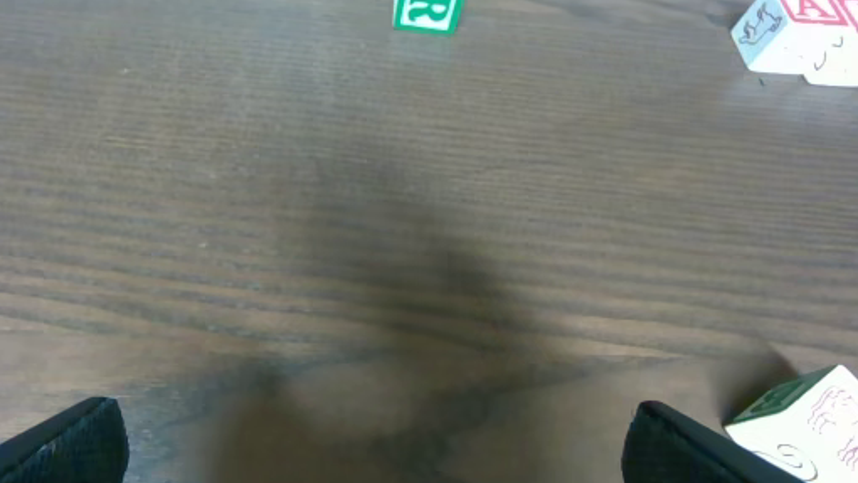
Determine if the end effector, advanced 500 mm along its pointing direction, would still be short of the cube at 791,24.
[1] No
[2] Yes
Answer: [1] No
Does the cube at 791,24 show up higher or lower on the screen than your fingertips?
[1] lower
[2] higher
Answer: [2] higher
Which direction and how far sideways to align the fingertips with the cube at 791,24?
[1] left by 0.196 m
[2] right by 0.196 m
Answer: [2] right by 0.196 m
